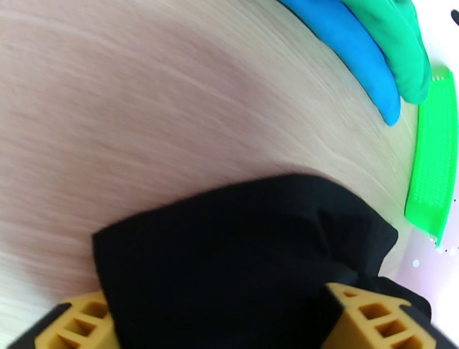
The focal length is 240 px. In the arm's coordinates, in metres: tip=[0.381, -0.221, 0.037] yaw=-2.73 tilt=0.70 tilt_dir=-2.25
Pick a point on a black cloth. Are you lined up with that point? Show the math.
Black cloth: at (226, 267)
Going straight down, the gripper lands at: (238, 297)
Offset right in the picture ~ -0.002 m
Offset up in the picture ~ 0.014 m
Picture right, in the arm's axes = (cos(yaw), sin(yaw)) = (cos(-2.73), sin(-2.73)) = (-0.916, -0.400)
Picture up, in the arm's axes = (-sin(yaw), cos(yaw)) = (0.400, -0.916)
Move = offset right * picture right + offset up * picture up = -0.002 * (-0.916, -0.400) + 0.014 * (0.400, -0.916) = (0.007, -0.012) m
Goal = tip + move = (0.381, -0.221) + (0.007, -0.012) = (0.388, -0.233) m
Distance to move = sqrt(0.007**2 + (-0.012)**2) = 0.014 m
Lined up (within 0.02 m)? 0.014 < 0.02, so yes
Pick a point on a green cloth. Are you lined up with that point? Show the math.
Green cloth: at (389, 20)
Going straight down, the gripper lands at: (238, 297)
Offset right in the picture ~ 0.107 m
Offset up in the picture ~ 0.152 m
Picture right, in the arm's axes = (cos(yaw), sin(yaw)) = (cos(-2.73), sin(-2.73)) = (-0.916, -0.400)
Picture up, in the arm's axes = (-sin(yaw), cos(yaw)) = (0.400, -0.916)
Move = offset right * picture right + offset up * picture up = 0.107 * (-0.916, -0.400) + 0.152 * (0.400, -0.916) = (-0.037, -0.182) m
Goal = tip + move = (0.381, -0.221) + (-0.037, -0.182) = (0.344, -0.403) m
Distance to move = sqrt((-0.037)**2 + (-0.182)**2) = 0.186 m
Lined up (within 0.02 m)? 0.186 >= 0.02, so no
